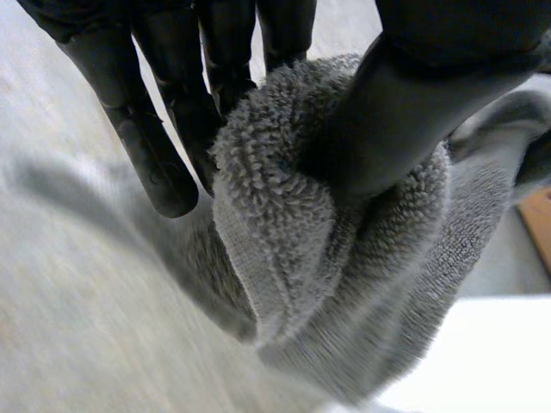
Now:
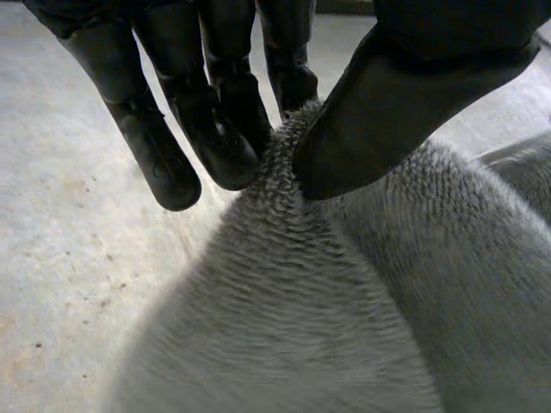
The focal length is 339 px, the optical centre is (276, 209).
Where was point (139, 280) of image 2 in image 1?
[17, 79]
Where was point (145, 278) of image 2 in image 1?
[23, 78]
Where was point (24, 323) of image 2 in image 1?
out of view
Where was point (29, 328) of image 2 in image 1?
out of view
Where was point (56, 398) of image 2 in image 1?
out of view
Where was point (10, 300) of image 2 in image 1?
out of view
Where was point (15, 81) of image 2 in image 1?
out of view
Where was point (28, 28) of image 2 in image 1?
out of view
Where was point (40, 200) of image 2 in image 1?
out of view
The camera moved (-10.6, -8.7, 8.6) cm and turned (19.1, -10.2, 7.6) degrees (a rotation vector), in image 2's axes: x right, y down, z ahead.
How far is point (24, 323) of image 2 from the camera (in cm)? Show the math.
Same point in image 1: out of view, so can't triangulate
Depth by eye ≈ 53.8 cm
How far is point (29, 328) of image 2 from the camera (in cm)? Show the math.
Same point in image 1: out of view, so can't triangulate
Depth by eye ≈ 53.7 cm
